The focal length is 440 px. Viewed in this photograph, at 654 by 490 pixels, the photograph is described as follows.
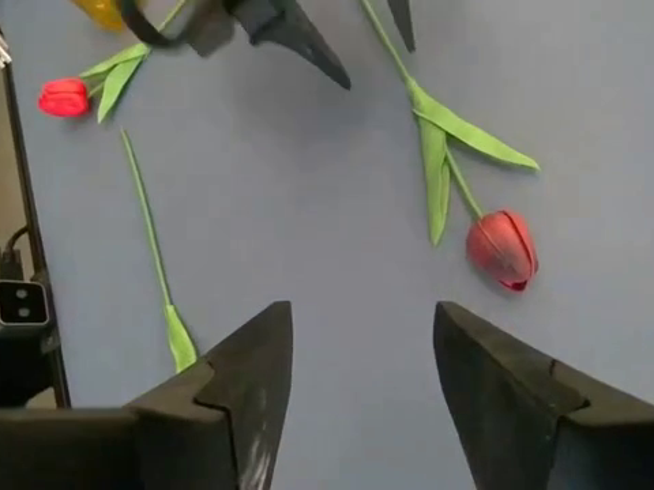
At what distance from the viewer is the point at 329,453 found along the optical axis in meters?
0.300

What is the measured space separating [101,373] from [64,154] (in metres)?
0.235

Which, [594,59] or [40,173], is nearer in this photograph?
[594,59]

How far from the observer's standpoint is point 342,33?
35.5 cm

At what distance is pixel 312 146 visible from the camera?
347 mm

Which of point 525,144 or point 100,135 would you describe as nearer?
point 525,144

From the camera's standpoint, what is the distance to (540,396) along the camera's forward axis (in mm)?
62

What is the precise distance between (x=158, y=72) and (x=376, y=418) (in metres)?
0.373

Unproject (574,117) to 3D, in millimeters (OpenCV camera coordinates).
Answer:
(157, -81, 278)

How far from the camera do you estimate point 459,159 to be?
0.301m

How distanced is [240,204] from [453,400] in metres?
0.296

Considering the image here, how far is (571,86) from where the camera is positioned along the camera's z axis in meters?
0.282

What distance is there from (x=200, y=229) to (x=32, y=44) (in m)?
0.359

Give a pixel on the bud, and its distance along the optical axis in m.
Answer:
[502, 251], 0.257 m

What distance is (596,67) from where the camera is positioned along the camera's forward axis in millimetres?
279

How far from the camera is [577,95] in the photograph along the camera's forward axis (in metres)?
0.280

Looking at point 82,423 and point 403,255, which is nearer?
point 82,423

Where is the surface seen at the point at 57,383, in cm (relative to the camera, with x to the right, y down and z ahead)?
(-25.4, 13.0, 40.6)
